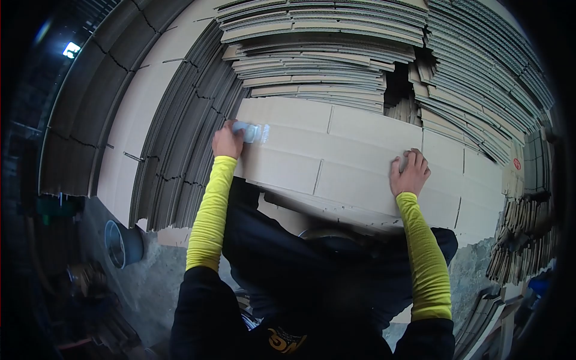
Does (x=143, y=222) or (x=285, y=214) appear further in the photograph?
(x=285, y=214)

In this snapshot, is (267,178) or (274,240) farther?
(267,178)

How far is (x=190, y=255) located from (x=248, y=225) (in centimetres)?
16.9

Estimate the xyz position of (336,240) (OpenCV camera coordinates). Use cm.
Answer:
(16.3, 17.8, 54.7)

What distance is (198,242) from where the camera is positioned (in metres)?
0.356

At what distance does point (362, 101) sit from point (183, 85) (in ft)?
1.904

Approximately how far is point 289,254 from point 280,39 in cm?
55.7

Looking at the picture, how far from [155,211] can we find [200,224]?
23.8 centimetres

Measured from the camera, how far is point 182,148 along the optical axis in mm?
534

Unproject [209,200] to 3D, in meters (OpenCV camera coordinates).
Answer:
(-0.175, 0.038, 0.405)

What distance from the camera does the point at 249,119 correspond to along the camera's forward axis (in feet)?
1.858

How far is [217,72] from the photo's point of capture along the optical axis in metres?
0.543

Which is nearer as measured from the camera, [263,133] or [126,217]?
[126,217]

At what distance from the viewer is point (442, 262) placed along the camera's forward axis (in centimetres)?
21.6

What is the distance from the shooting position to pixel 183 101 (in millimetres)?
451

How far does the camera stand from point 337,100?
584mm

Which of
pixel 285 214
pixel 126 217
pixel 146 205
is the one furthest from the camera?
pixel 285 214

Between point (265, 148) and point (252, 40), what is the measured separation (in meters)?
0.323

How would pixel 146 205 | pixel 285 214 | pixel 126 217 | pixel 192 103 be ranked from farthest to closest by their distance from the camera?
1. pixel 285 214
2. pixel 192 103
3. pixel 146 205
4. pixel 126 217

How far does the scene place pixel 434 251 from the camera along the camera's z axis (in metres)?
0.243

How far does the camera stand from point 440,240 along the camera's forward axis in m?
0.400

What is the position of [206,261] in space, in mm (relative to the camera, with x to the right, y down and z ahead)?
(-165, 166, 344)

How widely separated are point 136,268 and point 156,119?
70.58 inches
